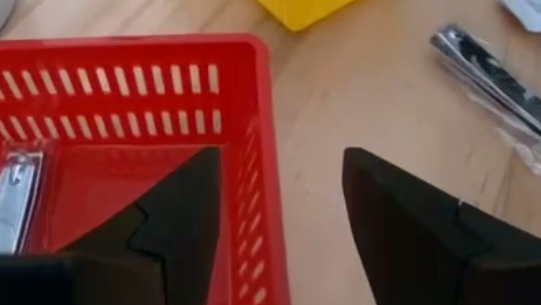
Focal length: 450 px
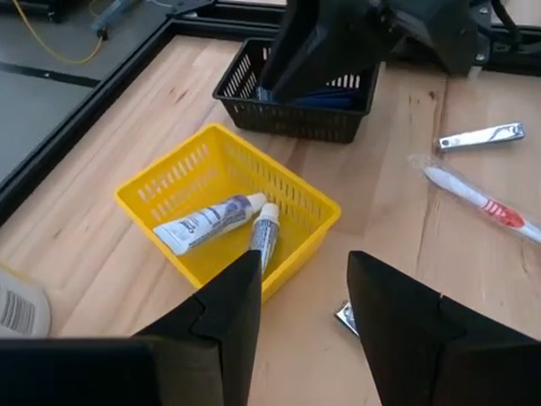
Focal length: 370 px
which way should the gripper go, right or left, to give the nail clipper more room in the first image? right
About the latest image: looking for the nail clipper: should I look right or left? right
